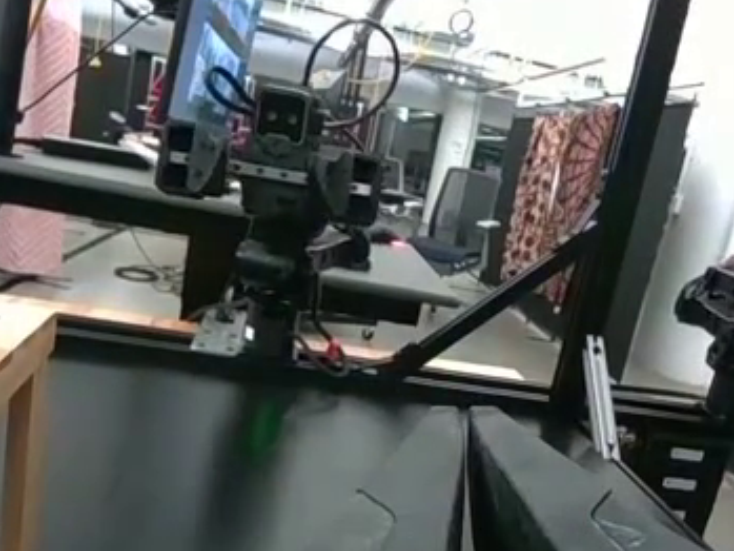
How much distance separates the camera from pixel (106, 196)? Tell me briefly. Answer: Estimated at 112.0 cm.
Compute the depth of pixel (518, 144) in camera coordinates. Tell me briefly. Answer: Pixel (518, 144) sits about 553.1 cm away.
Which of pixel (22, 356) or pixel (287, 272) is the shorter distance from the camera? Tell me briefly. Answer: Pretty sure it's pixel (22, 356).
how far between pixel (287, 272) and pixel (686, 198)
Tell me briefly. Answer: They're about 460.1 cm apart.
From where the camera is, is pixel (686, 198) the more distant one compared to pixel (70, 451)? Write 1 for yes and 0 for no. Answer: 1
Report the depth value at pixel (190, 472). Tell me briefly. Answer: 51.3 cm.
